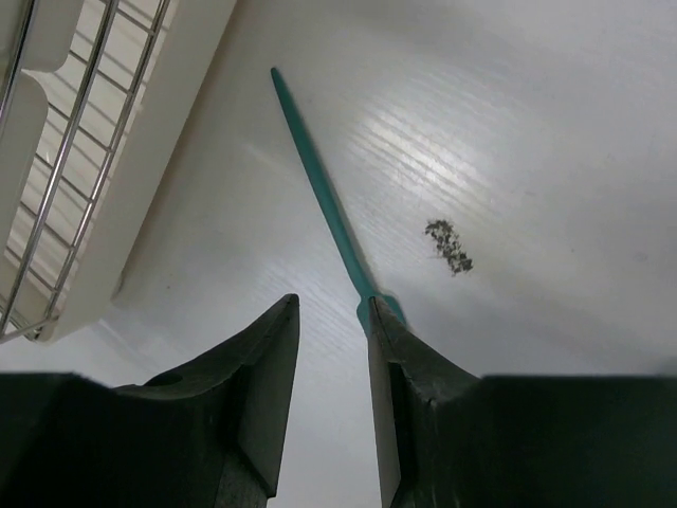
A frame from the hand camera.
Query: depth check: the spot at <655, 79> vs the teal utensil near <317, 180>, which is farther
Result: I think the teal utensil near <317, 180>.
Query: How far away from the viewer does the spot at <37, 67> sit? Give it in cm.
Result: The spot at <37, 67> sits about 15.1 cm away.
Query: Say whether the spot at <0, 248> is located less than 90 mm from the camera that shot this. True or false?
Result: false
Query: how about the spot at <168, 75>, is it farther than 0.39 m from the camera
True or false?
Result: false
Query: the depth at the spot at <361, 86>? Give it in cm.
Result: Roughly 20.6 cm from the viewpoint.
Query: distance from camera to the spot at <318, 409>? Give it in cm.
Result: I'd estimate 23.8 cm.
